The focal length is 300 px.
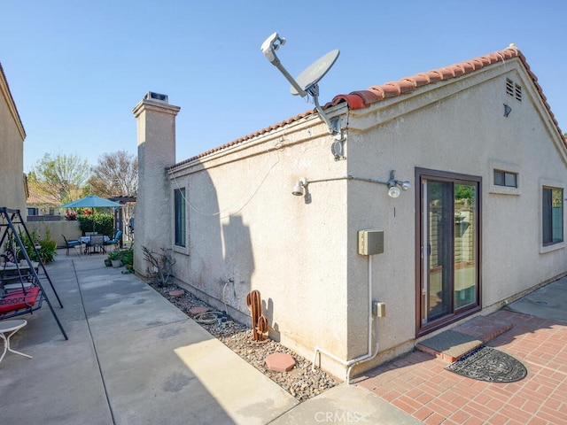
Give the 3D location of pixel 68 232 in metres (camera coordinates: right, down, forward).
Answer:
(-14.67, 1.36, 20.39)

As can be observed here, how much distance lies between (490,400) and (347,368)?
5.49ft

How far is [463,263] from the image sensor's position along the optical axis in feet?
19.2

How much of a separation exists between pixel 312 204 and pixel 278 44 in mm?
2197

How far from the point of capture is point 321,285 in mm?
4379

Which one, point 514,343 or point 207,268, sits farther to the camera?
point 207,268

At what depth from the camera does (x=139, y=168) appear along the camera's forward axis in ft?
33.4

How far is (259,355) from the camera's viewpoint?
4902mm

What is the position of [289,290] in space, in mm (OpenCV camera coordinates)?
(97, 1320, 5027)

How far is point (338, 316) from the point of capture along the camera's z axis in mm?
4090

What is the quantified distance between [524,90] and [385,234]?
276 inches

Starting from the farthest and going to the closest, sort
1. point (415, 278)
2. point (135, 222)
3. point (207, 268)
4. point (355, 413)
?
point (135, 222)
point (207, 268)
point (415, 278)
point (355, 413)

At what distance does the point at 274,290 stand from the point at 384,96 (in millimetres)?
3628

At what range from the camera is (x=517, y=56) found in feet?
24.3

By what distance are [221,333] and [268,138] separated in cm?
387

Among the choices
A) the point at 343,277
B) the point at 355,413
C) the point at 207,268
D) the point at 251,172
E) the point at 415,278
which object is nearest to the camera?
the point at 355,413

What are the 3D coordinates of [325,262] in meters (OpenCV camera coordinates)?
(0.61, 0.72, 4.30)

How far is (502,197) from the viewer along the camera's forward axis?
6.82m

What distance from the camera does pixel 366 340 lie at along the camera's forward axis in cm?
421

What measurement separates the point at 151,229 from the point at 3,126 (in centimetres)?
574

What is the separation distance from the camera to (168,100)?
10.2 meters

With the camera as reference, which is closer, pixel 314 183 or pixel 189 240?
pixel 314 183

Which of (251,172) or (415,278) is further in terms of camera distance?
(251,172)
